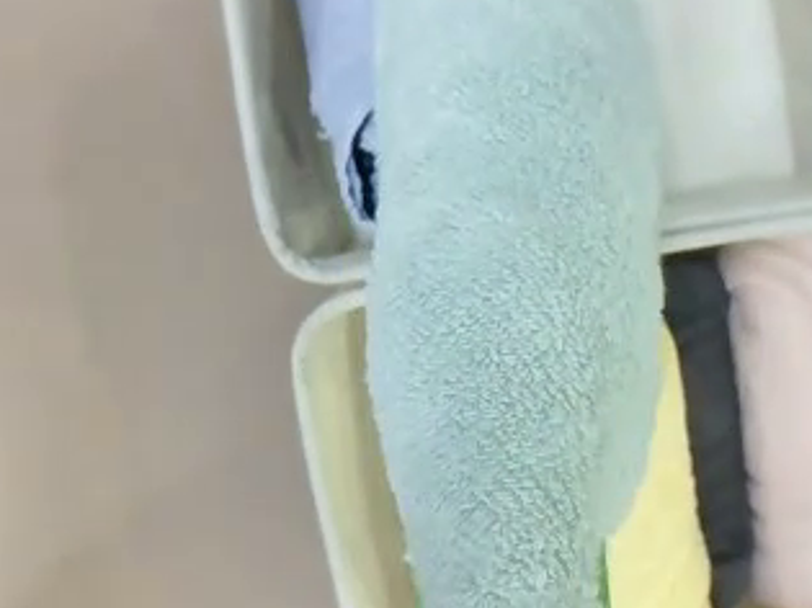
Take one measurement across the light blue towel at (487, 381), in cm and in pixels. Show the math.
True size ~ 4.3 cm
Endpoints: (369, 381), (658, 381)
Size in the image = 658 - 369 = 289 px
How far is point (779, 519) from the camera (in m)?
0.463
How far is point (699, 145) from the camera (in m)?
0.501
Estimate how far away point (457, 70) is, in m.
0.130
